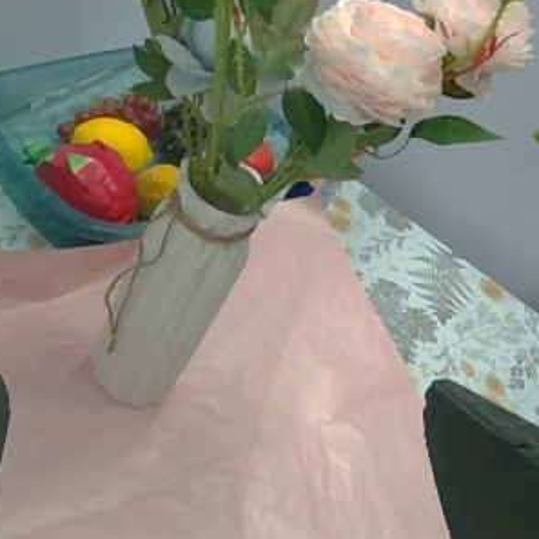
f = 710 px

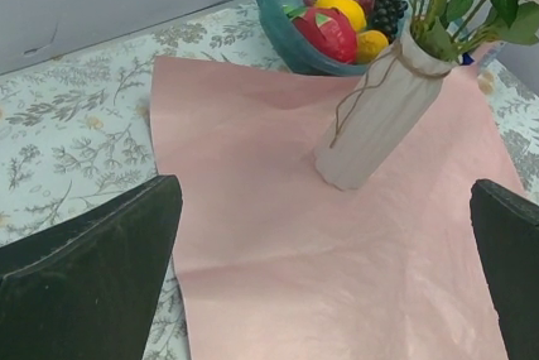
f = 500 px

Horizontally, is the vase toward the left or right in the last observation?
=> right
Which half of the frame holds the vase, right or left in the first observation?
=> left
